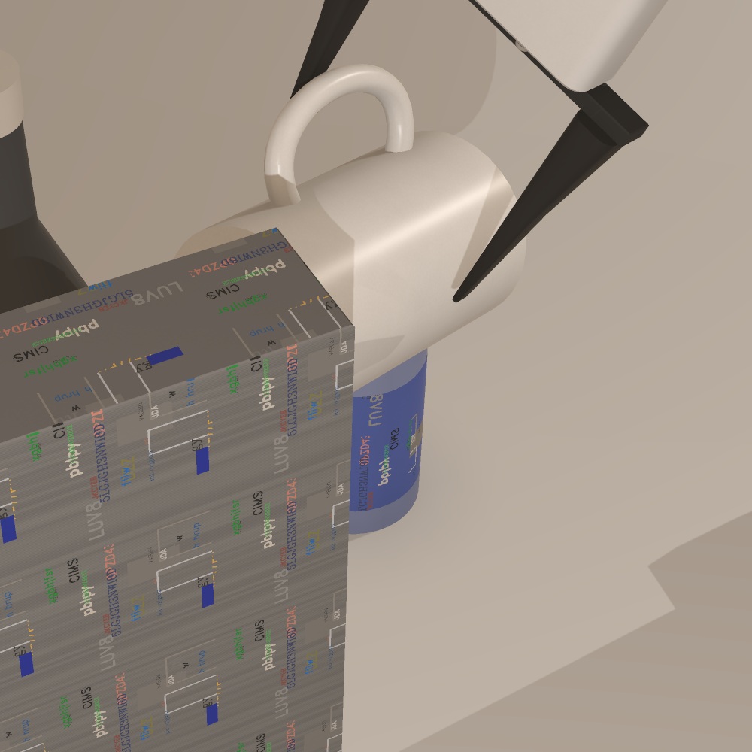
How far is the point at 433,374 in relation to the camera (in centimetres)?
101.5

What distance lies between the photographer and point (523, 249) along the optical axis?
2.495ft

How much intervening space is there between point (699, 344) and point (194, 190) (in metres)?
0.28

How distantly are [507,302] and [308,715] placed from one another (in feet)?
1.25

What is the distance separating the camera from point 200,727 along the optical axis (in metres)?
0.69

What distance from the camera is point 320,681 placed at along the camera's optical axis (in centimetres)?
71.0

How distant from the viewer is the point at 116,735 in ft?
2.21

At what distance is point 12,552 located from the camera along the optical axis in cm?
59.4

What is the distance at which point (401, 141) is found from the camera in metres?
0.75

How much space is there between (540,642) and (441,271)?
234 millimetres

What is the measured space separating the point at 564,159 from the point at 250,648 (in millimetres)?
187

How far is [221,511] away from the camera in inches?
24.70

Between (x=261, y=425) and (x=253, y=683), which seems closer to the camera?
(x=261, y=425)

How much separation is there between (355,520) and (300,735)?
216 mm

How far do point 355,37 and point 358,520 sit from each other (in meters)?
0.39

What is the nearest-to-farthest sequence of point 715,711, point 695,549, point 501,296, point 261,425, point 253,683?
point 261,425
point 253,683
point 501,296
point 715,711
point 695,549

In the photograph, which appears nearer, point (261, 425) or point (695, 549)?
point (261, 425)

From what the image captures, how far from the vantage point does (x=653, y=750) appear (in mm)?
855

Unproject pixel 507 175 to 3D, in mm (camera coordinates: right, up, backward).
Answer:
(71, 108, -1131)

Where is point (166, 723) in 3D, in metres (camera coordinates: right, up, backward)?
(-0.068, -0.113, -0.682)

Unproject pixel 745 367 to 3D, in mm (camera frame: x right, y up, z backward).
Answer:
(181, 4, -1025)

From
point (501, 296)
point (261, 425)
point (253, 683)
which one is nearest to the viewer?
point (261, 425)
